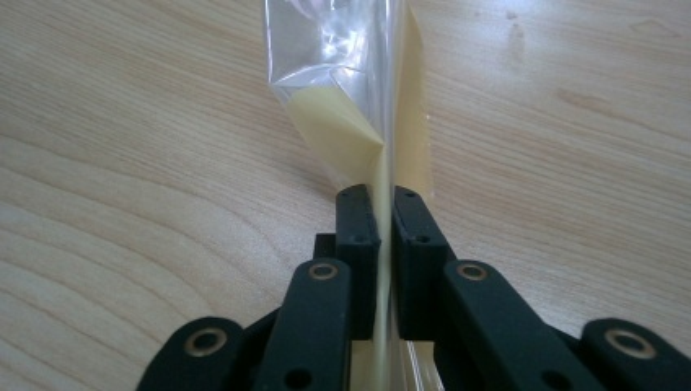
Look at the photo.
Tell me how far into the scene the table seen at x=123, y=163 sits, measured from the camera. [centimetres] It's roughly 13 centimetres from the lens.
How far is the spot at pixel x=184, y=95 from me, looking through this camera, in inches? Looks like 6 inches.
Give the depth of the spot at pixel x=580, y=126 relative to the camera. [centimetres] Looks like 14 centimetres.
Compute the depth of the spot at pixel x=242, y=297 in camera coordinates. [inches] Its depth is about 4 inches.
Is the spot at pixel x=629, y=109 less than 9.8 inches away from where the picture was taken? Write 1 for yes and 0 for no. 1
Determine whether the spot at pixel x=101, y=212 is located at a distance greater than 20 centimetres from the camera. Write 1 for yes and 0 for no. 0
